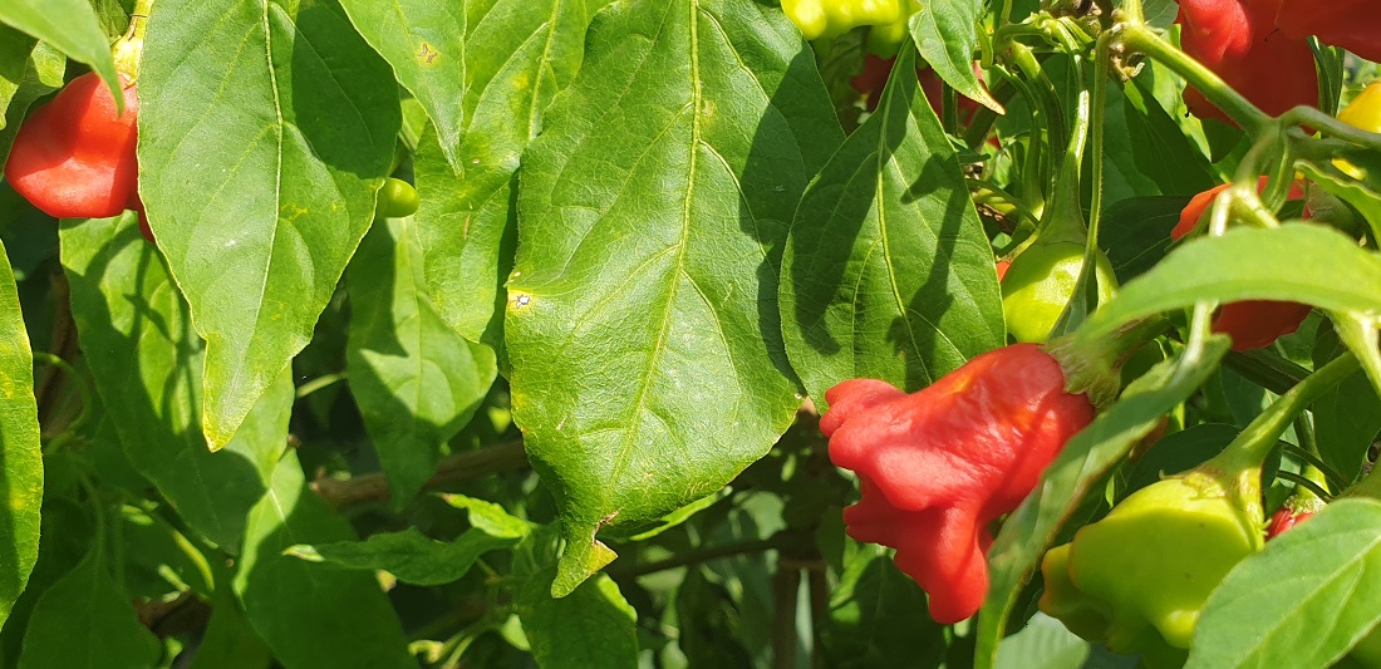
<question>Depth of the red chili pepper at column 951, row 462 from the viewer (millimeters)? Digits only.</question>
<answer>413</answer>
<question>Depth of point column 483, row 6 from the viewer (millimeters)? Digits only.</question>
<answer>494</answer>
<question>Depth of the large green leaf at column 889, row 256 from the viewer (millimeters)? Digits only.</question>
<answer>471</answer>
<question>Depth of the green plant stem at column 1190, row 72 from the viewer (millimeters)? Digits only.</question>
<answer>444</answer>
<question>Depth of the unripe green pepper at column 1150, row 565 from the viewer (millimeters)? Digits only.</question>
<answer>394</answer>
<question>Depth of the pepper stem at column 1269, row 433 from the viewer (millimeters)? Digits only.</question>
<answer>408</answer>
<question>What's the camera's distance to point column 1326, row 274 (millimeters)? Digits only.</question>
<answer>349</answer>
